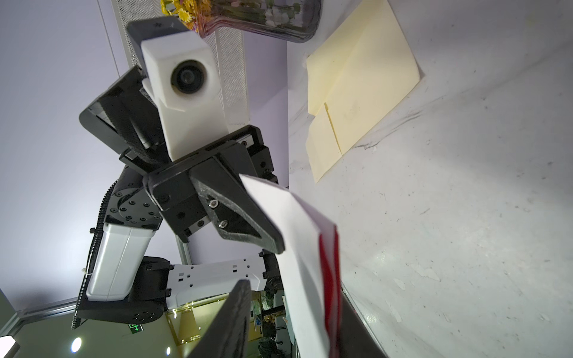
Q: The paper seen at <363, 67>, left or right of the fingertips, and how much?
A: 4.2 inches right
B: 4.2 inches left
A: A
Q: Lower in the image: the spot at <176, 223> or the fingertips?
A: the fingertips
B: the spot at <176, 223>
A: A
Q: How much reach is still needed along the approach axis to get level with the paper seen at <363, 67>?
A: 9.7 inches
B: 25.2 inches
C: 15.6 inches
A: A
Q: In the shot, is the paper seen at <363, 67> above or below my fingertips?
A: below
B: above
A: B
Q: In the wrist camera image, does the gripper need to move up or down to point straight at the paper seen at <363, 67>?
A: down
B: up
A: B
